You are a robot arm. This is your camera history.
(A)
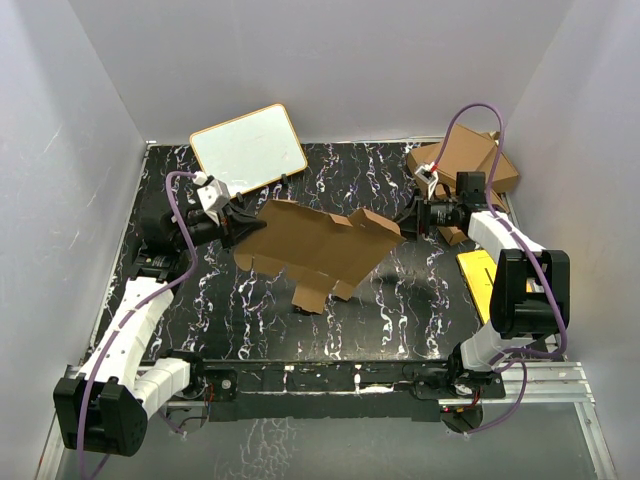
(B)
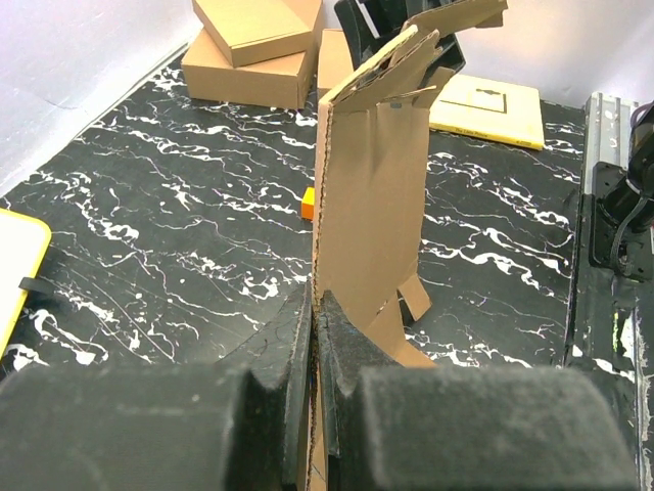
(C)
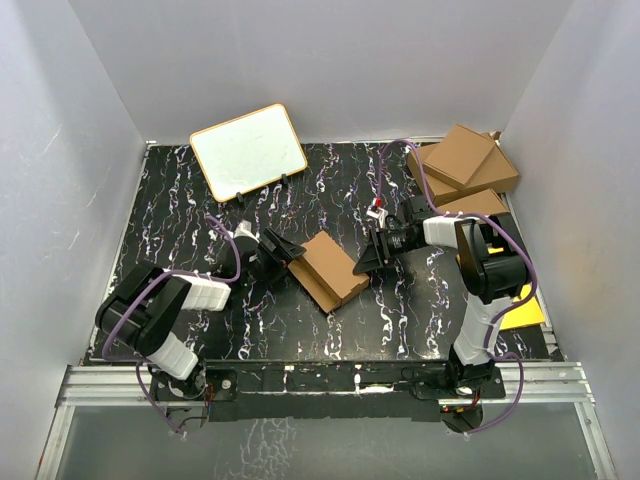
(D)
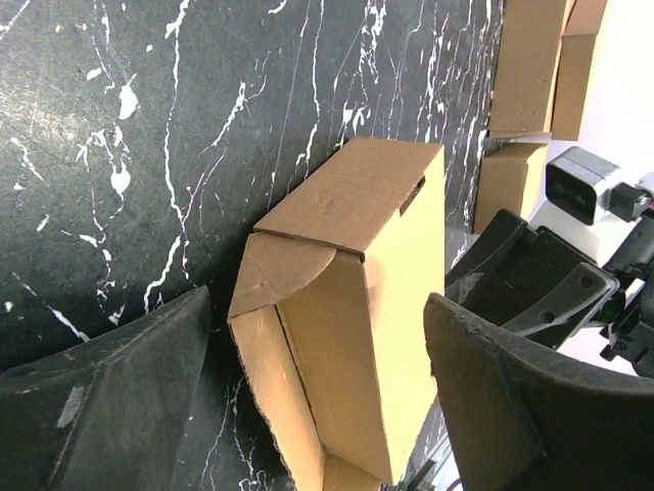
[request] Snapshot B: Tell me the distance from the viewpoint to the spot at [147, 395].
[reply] 32 mm.
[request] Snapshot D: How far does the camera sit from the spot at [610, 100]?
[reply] 641 mm.
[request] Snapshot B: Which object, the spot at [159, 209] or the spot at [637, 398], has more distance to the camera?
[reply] The spot at [159, 209].
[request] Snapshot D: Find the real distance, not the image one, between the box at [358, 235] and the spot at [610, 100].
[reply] 714 mm.
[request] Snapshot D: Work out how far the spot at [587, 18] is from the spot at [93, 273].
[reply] 529 mm.
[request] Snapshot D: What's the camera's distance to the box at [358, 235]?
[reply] 147 mm.
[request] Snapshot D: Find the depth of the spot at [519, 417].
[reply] 78 mm.
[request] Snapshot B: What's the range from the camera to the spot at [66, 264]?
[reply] 464 mm.
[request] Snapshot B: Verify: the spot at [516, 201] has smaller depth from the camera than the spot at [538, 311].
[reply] No.
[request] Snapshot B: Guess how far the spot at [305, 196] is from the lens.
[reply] 502 mm.
